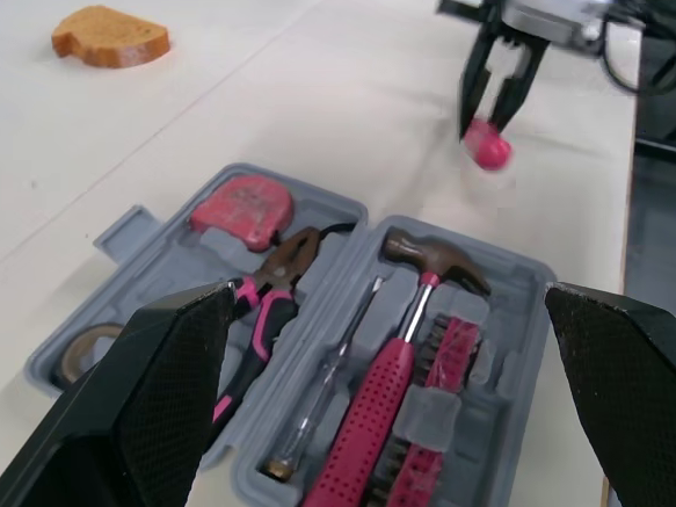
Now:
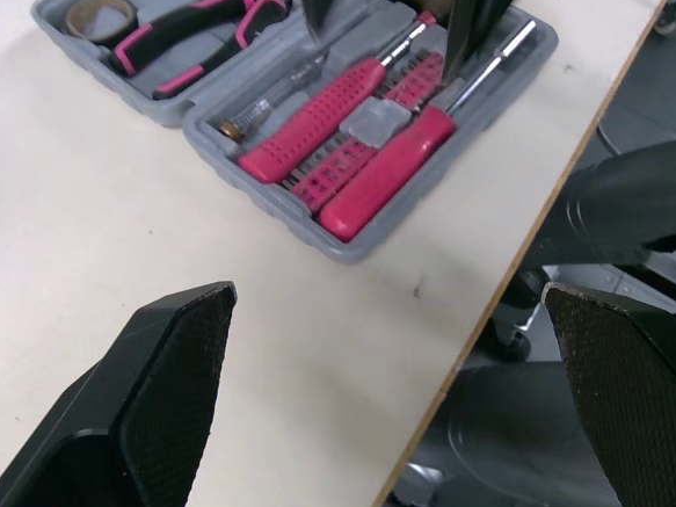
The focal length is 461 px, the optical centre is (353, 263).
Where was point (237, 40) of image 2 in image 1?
[256, 350]
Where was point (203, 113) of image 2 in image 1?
[250, 460]
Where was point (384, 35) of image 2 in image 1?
[398, 308]
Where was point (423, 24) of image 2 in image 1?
[429, 286]
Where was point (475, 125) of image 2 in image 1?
[521, 390]
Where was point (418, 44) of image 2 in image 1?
[433, 310]
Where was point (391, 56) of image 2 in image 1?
[411, 329]
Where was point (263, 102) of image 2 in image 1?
[306, 422]
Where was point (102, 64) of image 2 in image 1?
hidden
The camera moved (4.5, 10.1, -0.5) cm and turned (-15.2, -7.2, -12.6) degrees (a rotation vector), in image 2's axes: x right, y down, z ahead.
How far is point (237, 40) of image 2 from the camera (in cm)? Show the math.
In image 1: (256, 350)
Lens distortion: small
Without the rotation = (256, 350) rotated by (15.2, 7.2, 12.6) degrees = (313, 211)
Disparity in y = 211 - 40 = 171 px
Pixels from centre = 211 - 263 = -52 px
Depth = (focal length * move down - pixels from centre * move ahead) / disparity = (461 * 10.1 - (-52) * (-0.5)) / 171 = (4656.1 - 26) / 171 = 4630.1 / 171 = 27.1 cm
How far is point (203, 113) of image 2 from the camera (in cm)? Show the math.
In image 1: (250, 460)
Lens distortion: small
Without the rotation = (250, 460) rotated by (15.2, 7.2, 12.6) degrees = (290, 307)
Disparity in y = 307 - 113 = 194 px
Pixels from centre = 307 - 263 = 44 px
Depth = (focal length * move down - pixels from centre * move ahead) / disparity = (461 * 10.1 - 44 * (-0.5)) / 194 = (4656.1 - (-22)) / 194 = 4678.1 / 194 = 24.1 cm
